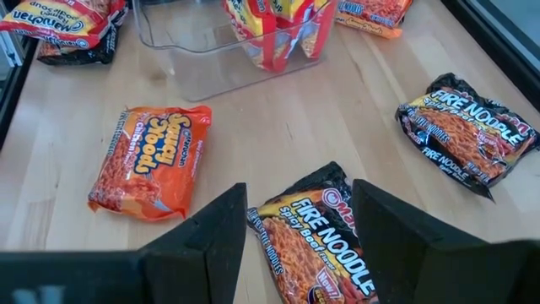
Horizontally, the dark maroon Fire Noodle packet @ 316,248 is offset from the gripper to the right.
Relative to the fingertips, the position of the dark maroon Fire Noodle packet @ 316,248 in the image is lower.
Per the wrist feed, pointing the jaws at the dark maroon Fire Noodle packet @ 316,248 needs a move down.
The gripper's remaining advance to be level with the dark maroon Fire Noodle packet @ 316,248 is 4 inches.
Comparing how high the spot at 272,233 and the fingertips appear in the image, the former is lower.
